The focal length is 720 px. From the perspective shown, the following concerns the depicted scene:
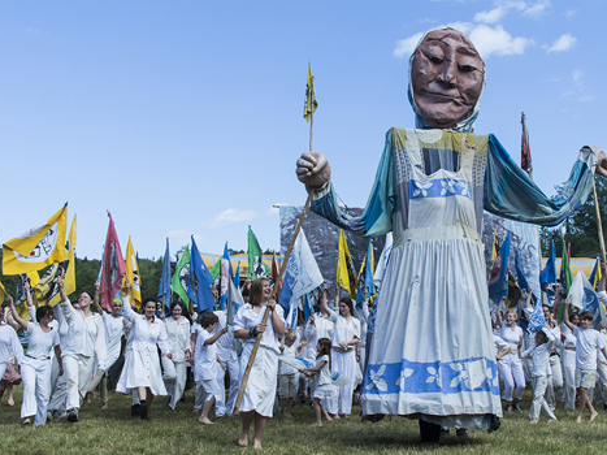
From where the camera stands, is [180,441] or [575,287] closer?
[180,441]

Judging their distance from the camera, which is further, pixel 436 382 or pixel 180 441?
pixel 180 441

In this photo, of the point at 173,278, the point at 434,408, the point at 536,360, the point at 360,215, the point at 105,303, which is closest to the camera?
the point at 434,408

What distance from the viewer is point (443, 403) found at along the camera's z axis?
5520 millimetres

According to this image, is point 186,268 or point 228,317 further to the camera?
point 186,268

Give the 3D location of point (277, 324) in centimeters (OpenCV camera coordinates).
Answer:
(-24, 94, 708)

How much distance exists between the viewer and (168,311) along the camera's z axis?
51.0 feet

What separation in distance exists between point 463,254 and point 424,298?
0.52 m

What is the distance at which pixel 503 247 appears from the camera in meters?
12.4

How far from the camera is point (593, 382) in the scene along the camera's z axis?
995 cm

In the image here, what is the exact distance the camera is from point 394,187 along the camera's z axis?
6494mm

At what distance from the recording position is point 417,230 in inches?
243

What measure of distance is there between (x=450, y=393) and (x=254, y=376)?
7.08 feet

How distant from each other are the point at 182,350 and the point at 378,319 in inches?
252

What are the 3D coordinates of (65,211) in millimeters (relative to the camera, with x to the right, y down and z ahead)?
(-3506, -241, 11072)

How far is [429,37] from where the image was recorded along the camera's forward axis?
6.79 m

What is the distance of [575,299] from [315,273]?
4338mm

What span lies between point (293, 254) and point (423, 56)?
5.90m

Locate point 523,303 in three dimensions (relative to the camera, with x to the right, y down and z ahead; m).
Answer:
(4.86, 1.68, 15.54)

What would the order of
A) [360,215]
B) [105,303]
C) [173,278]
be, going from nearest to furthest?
[360,215] < [105,303] < [173,278]

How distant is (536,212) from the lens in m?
6.55

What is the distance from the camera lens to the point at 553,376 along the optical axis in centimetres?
1134

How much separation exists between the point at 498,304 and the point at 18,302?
786cm
